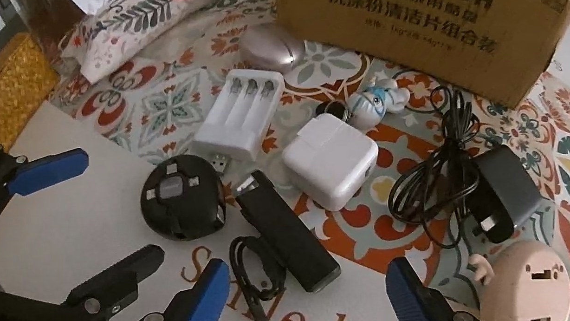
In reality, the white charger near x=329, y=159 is 4.7 centimeters wide.
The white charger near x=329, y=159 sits 15.6 centimeters from the camera.
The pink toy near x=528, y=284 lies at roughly 10.8 centimeters from the camera.
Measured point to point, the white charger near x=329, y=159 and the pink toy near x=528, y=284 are 13.0 centimeters apart.
